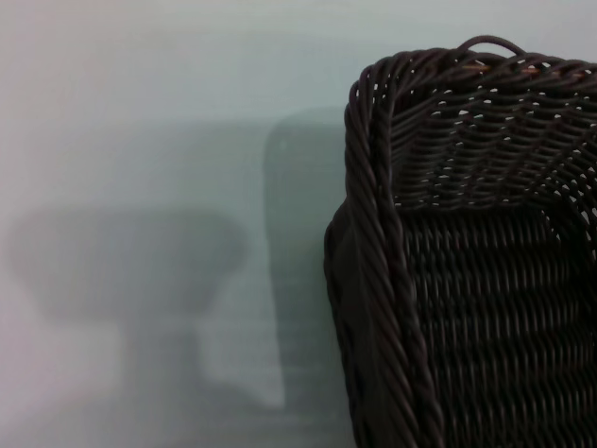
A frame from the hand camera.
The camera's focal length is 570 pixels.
the brown basket at x=476, y=282 distance to camera (cm) = 31.3
the spot at pixel x=99, y=34 distance to camera (cm) = 31.7
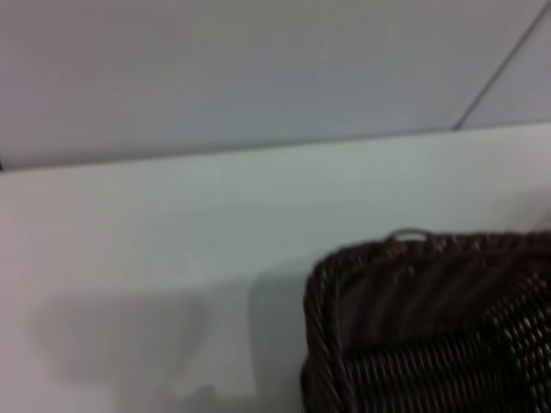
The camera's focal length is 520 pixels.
the brown basket at x=431, y=327 distance to camera (cm) = 37.4
the spot at pixel x=513, y=385 distance to camera (cm) = 36.6
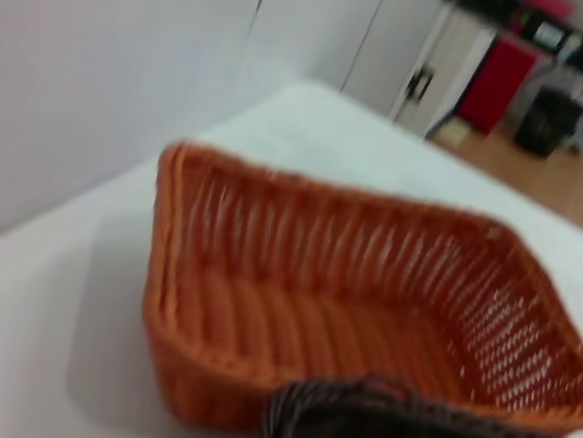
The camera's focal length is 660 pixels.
the spot at pixel x=382, y=87 distance to camera (cm) = 132.0
the orange basket at x=357, y=308 distance to camera (cm) = 52.8
